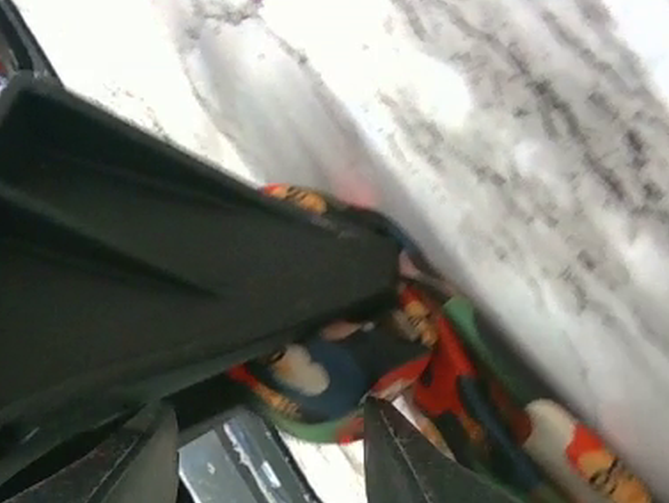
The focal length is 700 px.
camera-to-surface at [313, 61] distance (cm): 14.8
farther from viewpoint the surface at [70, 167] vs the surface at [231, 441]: surface at [231, 441]
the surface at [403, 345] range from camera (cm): 13.9
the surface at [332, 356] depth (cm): 13.8
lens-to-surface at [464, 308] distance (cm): 13.6
